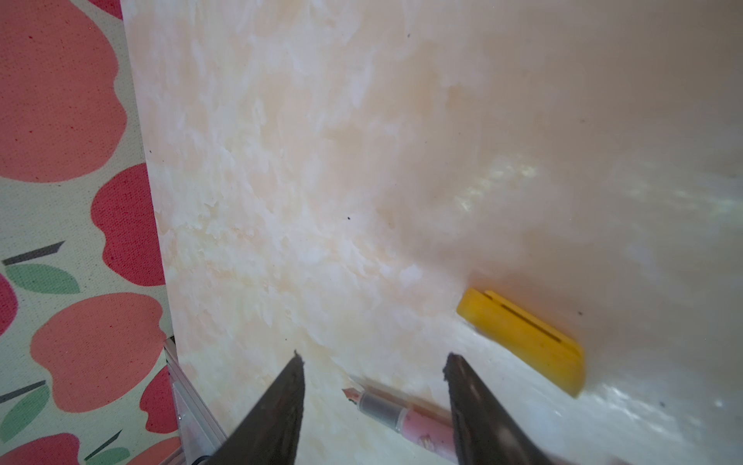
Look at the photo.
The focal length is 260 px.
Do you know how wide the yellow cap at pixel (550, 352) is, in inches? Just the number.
0.6
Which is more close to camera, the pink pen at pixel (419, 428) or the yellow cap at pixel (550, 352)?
yellow cap
